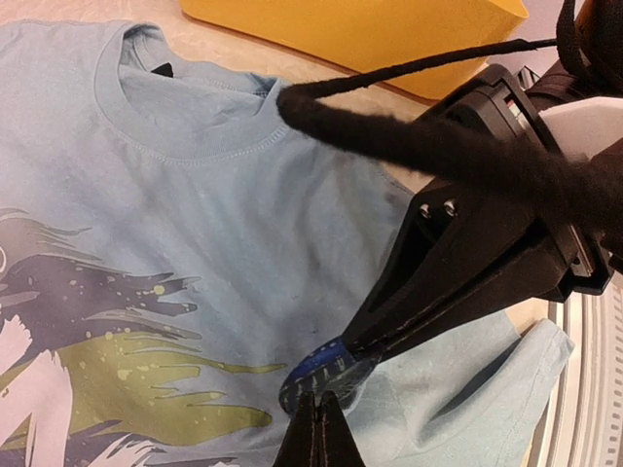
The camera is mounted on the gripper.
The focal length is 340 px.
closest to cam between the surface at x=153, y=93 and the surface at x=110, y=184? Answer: The surface at x=110, y=184, by the look of it.
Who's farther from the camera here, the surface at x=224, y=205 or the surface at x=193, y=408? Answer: The surface at x=224, y=205, by depth.
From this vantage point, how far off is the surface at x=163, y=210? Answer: 168 mm from the camera.
